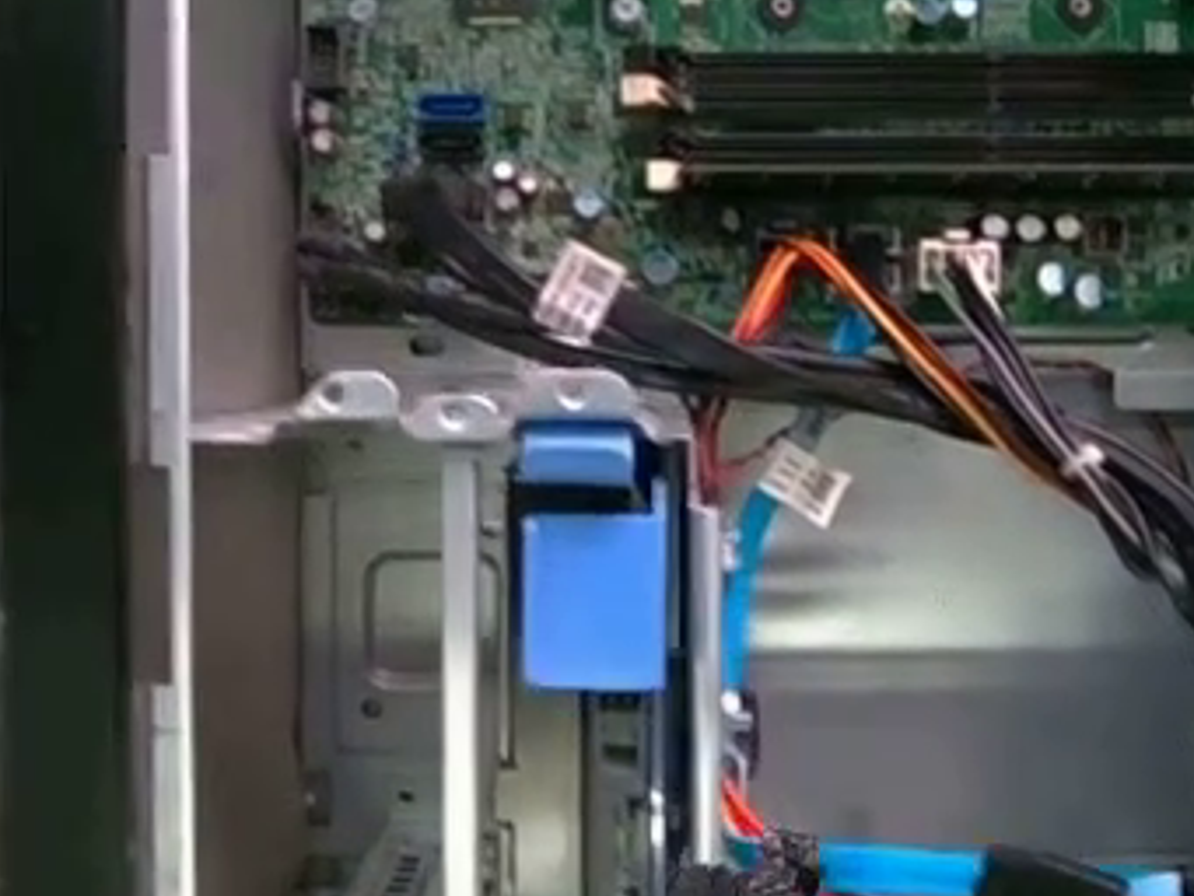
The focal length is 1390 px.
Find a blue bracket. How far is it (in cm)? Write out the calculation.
Pixel: (593, 505)
Opposite edges: (593, 421), (593, 691)
Span in pixels = 691 - 421 = 270 px
True span ≈ 4.1 cm
Distance from the camera = focal length · true span / span in pixels = 1390 · 4.1 / 270 = 21.1 cm
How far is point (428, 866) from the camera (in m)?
0.336
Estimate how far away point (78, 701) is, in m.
0.192
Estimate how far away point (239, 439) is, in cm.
21.0
